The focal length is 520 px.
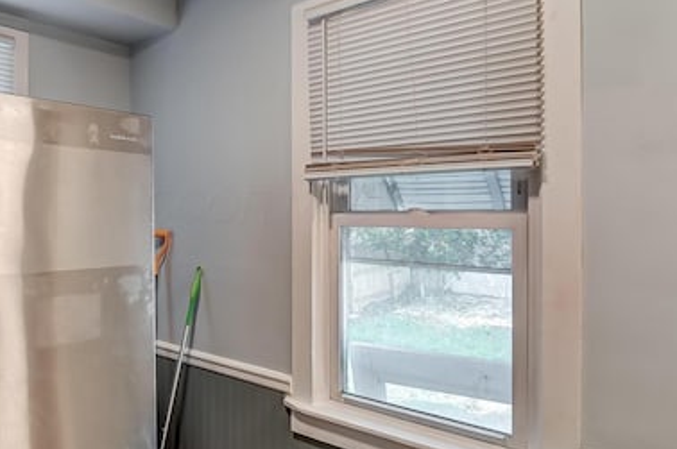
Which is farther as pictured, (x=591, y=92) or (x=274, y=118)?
(x=274, y=118)

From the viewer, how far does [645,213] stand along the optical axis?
1332 millimetres

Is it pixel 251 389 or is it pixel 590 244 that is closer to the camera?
pixel 590 244

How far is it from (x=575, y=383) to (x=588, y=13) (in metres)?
0.92

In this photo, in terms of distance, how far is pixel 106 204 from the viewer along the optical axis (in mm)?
1369

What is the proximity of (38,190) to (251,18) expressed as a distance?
1146 mm

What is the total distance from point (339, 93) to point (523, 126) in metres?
0.60

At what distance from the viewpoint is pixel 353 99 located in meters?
1.74

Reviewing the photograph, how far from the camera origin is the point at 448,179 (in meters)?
1.66

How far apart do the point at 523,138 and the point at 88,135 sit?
3.86ft

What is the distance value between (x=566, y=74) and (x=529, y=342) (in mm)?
721

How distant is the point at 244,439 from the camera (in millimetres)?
2054

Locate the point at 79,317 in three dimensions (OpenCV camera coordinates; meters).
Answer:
(-0.70, 0.25, 1.32)

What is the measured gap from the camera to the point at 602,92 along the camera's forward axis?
53.7 inches

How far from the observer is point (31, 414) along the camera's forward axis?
122 centimetres

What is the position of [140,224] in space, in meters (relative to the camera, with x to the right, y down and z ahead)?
(-0.59, 0.00, 1.47)

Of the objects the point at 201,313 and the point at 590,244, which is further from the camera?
the point at 201,313

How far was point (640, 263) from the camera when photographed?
1.34 metres

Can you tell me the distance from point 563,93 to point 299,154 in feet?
2.78

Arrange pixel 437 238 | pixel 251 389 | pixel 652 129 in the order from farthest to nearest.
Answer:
1. pixel 251 389
2. pixel 437 238
3. pixel 652 129

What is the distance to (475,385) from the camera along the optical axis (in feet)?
5.43

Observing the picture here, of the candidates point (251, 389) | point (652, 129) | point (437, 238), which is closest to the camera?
point (652, 129)

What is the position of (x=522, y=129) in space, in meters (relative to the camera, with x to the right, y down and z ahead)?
(0.48, -0.26, 1.47)
